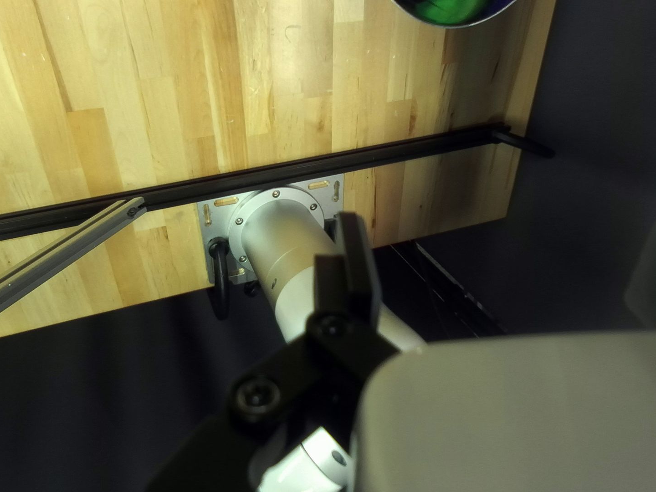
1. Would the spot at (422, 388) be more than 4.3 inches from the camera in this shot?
Nope.
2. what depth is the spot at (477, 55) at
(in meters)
About 0.605 meters.
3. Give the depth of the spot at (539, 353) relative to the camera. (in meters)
Looks like 0.078 meters.
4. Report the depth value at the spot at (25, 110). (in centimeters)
Depth: 43.7 centimeters.
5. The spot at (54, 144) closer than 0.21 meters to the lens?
Nope.
